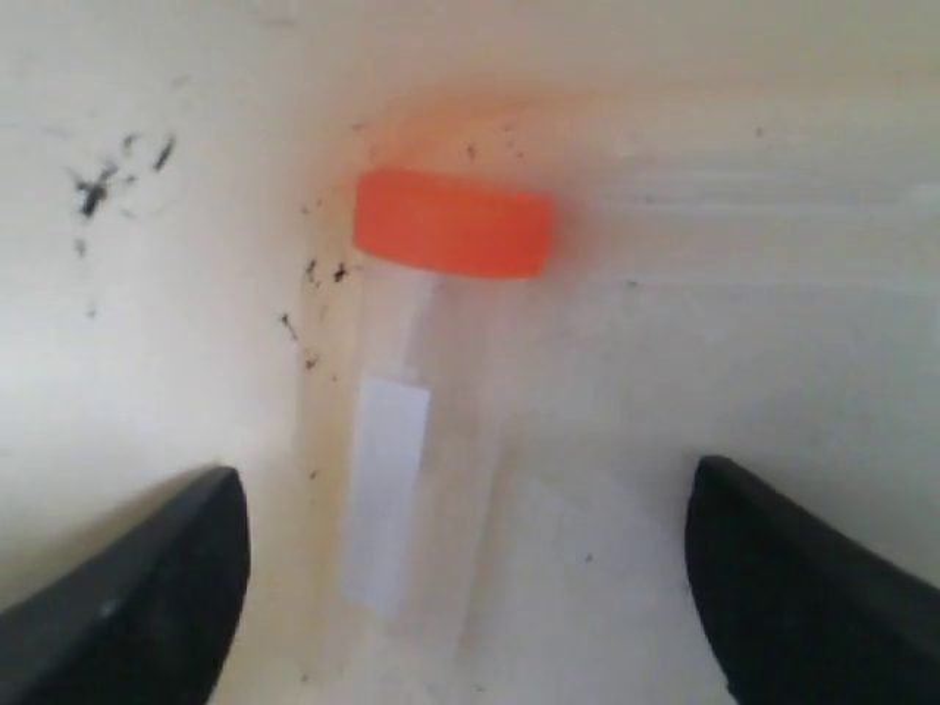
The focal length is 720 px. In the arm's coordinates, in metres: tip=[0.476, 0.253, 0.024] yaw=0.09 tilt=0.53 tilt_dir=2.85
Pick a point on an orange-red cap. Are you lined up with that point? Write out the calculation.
Orange-red cap: pixel (442, 223)
Spot straight below the gripper: (523, 468)
Offset right in the picture ≈ -0.006 m
Offset up in the picture ≈ 0.048 m
Picture right, in the arm's axes = (cos(yaw), sin(yaw)) = (cos(0.09), sin(0.09)) = (0.996, 0.090)
Picture up, in the arm's axes = (-sin(yaw), cos(yaw)) = (-0.090, 0.996)
Move = offset right · picture right + offset up · picture up = -0.006 · (0.996, 0.090) + 0.048 · (-0.090, 0.996) = (-0.010, 0.047) m
Goal = tip + move = (0.476, 0.253) + (-0.010, 0.047) = (0.466, 0.300) m
Length of the move = √((-0.010)² + 0.047²) = 0.048 m
Lined up (within 0.02 m)? 0.048 ≥ 0.02, so no
